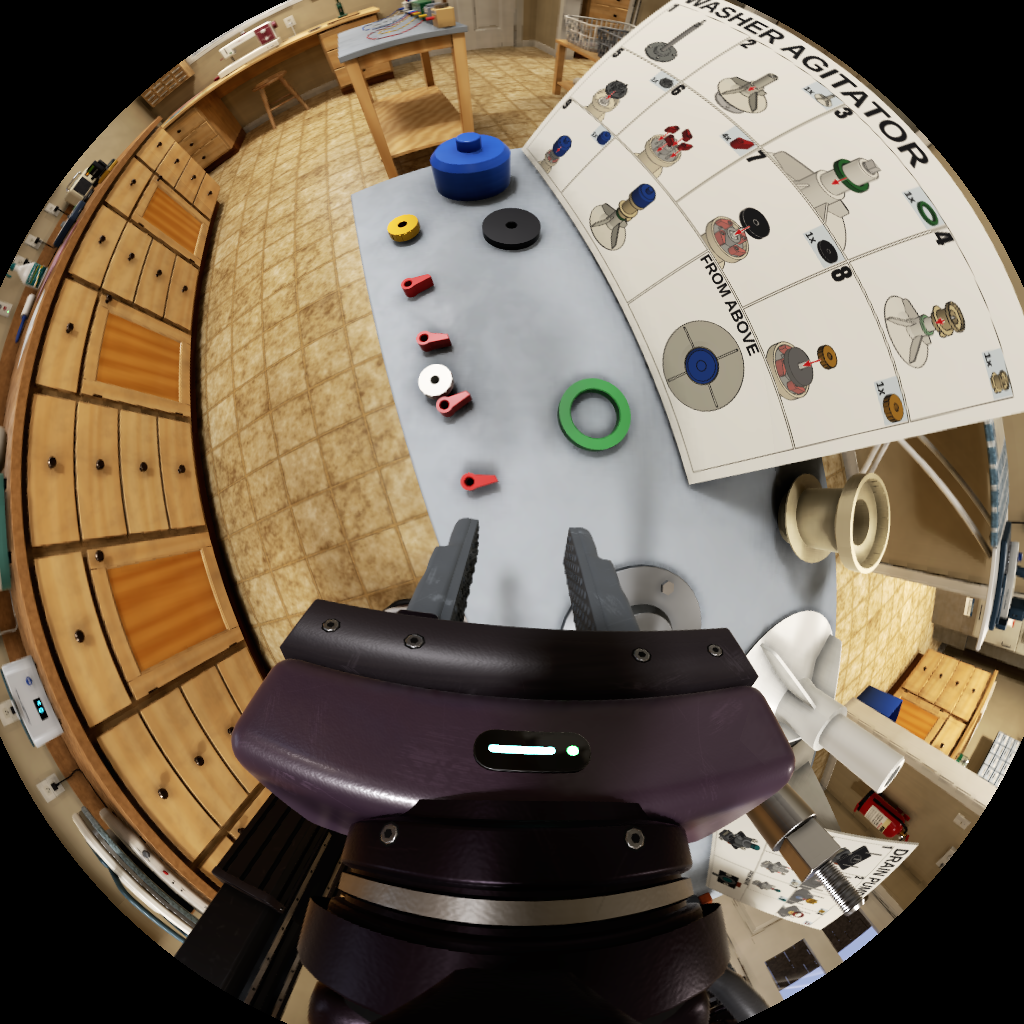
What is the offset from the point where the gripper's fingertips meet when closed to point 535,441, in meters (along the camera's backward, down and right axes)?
(-0.087, -0.067, 0.013)

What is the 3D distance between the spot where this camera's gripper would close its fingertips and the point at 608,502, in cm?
11.5

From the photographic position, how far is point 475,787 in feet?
0.125

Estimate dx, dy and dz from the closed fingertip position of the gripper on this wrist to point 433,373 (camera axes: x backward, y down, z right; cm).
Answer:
(-7.0, -11.8, -6.4)

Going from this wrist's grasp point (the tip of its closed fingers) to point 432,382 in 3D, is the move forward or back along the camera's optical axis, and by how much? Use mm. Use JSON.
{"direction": "forward", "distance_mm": 77}

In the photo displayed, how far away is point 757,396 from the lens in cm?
17.6

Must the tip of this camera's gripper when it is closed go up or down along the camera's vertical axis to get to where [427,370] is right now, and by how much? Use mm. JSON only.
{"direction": "up", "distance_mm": 121}

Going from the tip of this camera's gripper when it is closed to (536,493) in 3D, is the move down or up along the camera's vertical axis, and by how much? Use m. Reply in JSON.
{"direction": "up", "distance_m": 0.028}

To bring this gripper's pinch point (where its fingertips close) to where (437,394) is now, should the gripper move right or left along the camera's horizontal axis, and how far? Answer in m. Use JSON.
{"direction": "left", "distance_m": 0.060}

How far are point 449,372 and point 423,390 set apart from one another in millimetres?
24

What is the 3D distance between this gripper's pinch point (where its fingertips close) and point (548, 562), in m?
0.098

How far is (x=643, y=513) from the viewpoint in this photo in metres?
0.253

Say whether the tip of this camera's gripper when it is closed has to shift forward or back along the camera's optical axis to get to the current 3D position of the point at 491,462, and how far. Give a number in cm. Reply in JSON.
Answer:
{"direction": "forward", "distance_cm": 8.8}

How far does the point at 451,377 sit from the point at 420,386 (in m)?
0.024

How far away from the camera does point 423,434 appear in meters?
0.249

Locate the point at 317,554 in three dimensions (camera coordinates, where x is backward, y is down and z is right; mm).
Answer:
(-1017, 146, -666)

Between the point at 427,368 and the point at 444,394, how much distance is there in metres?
0.025

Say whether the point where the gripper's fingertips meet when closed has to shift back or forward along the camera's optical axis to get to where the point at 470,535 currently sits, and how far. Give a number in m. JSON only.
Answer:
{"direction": "back", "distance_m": 0.020}

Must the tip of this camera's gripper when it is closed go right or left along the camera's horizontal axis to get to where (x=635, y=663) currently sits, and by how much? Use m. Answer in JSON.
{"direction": "right", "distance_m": 0.022}

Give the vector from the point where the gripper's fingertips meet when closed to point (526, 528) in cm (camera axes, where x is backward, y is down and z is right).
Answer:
(-9.0, -0.2, 0.6)
